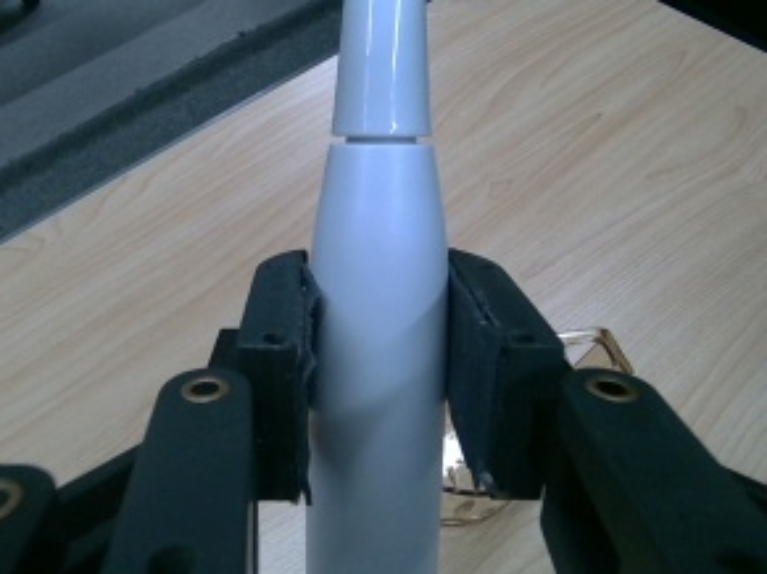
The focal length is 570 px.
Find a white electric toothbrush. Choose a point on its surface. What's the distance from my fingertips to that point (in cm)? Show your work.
Where the fingertips would meet: at (365, 304), depth ≈ 11.4 cm
White electric toothbrush: at (380, 243), depth ≈ 8.9 cm
Ahead = object depth - fingertip depth = 8.9 - 11.4 = -2.5 cm
Right of the fingertips ≈ 0.0 cm
Down from the fingertips ≈ -1.1 cm
Straight-line distance = √(ahead² + right² + down²) = √((-2.5)² + 0.0² + (-1.1)²) = 2.7 cm
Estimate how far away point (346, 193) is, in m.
0.09
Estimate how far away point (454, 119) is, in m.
0.41
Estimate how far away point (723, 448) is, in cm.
27.6
